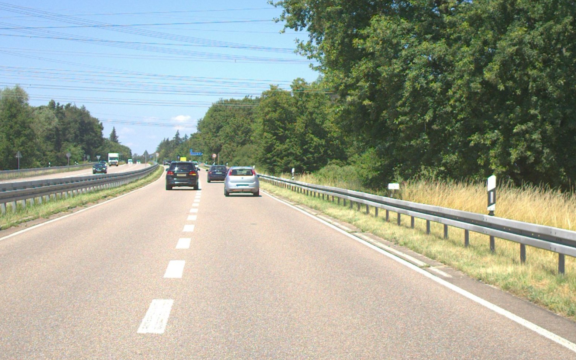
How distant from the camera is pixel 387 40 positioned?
41.8m

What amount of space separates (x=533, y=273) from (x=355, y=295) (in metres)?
2.80

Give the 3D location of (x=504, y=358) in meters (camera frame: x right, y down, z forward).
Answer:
(1.73, 1.42, 10.15)

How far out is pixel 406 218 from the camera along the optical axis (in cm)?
3254

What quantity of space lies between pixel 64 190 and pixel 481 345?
35124 millimetres

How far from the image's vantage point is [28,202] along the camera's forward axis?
38321 mm

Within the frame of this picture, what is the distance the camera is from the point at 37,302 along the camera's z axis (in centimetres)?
1402

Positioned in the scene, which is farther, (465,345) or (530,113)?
(530,113)

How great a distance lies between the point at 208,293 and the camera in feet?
50.0

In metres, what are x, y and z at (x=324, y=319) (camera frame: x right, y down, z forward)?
(0.37, 1.39, 12.66)

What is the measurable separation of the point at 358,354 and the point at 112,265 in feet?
31.2

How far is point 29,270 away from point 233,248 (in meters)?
5.75

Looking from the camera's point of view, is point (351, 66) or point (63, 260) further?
point (351, 66)

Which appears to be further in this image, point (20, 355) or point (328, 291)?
point (328, 291)

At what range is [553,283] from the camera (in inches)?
620

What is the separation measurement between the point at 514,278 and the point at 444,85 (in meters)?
24.2

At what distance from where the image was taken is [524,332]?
11810mm

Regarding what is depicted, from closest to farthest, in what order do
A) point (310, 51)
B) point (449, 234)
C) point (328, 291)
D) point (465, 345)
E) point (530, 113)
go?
point (465, 345) → point (328, 291) → point (449, 234) → point (530, 113) → point (310, 51)

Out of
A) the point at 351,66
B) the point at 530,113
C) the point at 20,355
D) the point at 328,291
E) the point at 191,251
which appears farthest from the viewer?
the point at 351,66

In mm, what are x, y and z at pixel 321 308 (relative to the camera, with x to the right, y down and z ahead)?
(366, 1395, 13826)

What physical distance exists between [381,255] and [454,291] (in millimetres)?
6030

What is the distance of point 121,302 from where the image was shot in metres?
14.2

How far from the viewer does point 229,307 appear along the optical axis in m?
13.7
